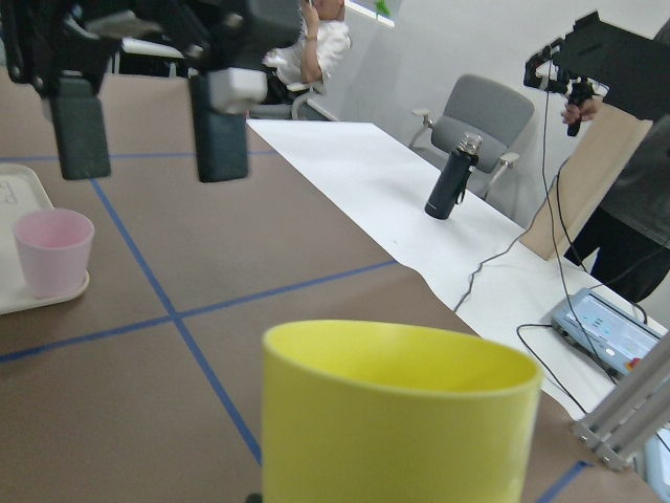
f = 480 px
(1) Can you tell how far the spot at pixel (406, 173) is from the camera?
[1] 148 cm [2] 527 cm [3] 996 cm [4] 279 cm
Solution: 1
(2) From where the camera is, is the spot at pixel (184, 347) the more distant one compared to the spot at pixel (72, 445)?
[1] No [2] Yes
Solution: 2
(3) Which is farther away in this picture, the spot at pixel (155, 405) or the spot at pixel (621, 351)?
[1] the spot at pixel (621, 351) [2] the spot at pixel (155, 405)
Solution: 1
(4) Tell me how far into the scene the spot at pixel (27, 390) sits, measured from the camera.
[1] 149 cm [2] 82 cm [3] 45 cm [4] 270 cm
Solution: 3
